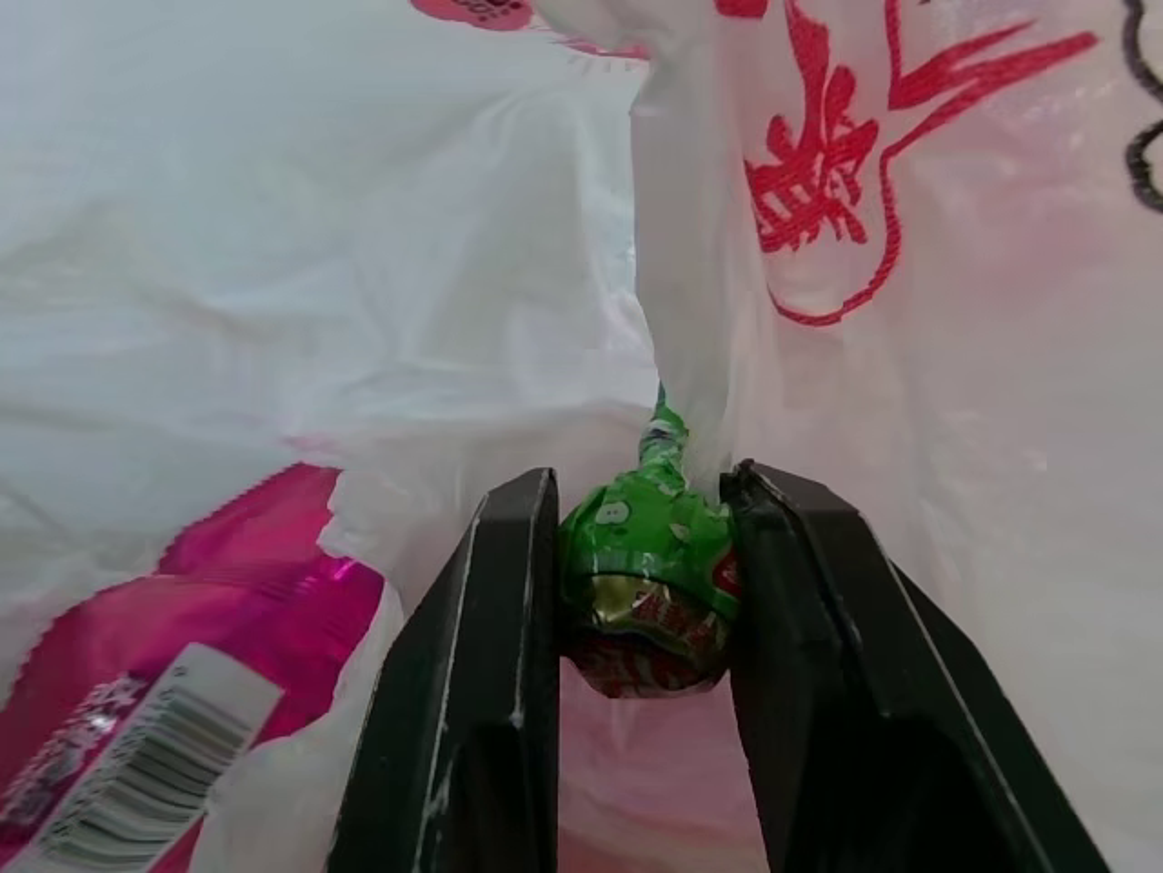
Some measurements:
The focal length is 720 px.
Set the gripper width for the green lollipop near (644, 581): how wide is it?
1.8 centimetres

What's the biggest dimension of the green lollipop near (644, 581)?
3.3 centimetres

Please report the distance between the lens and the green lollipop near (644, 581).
7.6 centimetres

